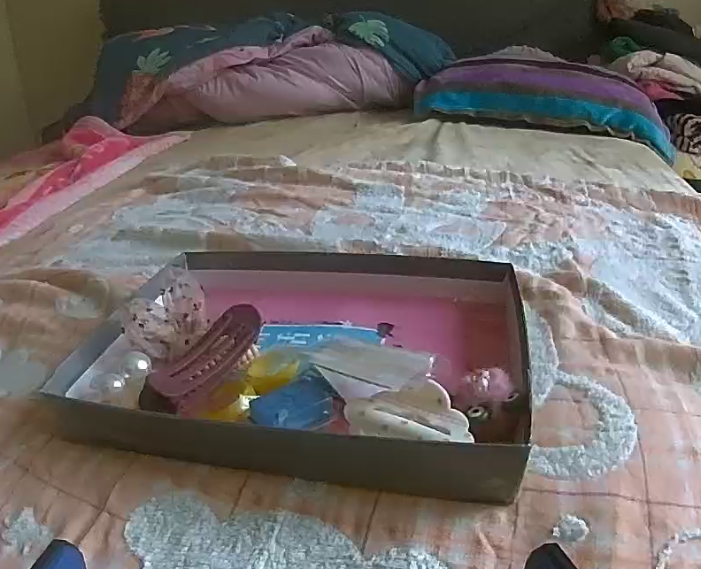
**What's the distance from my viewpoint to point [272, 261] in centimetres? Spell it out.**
Forty-nine centimetres.

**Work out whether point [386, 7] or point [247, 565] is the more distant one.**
Point [386, 7].

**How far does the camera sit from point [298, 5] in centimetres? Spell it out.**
Two hundred centimetres.

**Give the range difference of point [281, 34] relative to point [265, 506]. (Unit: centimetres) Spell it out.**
One hundred eighteen centimetres.

